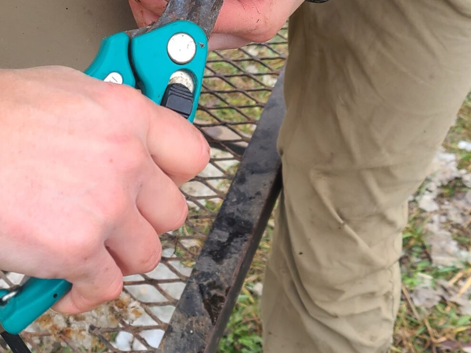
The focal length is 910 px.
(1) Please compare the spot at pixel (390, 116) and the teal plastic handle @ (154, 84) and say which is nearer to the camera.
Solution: The teal plastic handle @ (154, 84)
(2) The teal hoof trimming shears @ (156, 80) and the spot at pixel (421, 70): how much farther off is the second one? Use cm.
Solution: 19.8 cm
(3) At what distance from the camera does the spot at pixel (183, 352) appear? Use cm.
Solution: 56.0 cm
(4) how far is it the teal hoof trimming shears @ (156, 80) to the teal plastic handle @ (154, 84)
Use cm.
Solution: 0.2 cm
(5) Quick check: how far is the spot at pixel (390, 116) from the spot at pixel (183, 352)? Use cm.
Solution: 21.2 cm
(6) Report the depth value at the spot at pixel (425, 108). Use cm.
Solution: 61.8 cm
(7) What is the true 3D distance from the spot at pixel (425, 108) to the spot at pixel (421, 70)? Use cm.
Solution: 2.8 cm
